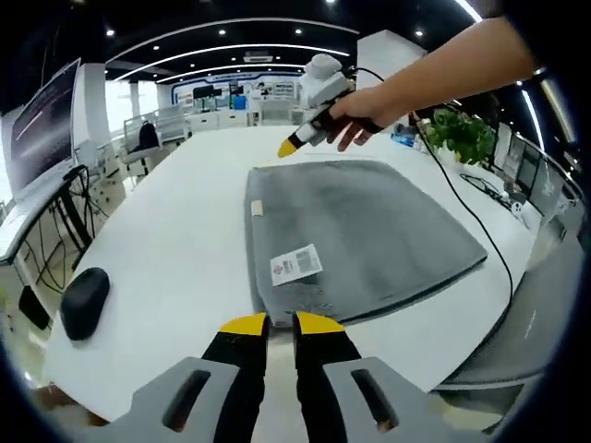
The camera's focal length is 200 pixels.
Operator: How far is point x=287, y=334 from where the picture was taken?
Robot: Looks like 14.1 centimeters.
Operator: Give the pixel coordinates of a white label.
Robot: x=295, y=265
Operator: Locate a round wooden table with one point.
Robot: No round wooden table in view, so I can't say.
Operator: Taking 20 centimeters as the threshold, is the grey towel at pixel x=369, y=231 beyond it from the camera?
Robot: Yep.
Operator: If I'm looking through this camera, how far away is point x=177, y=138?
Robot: Around 218.0 centimeters.
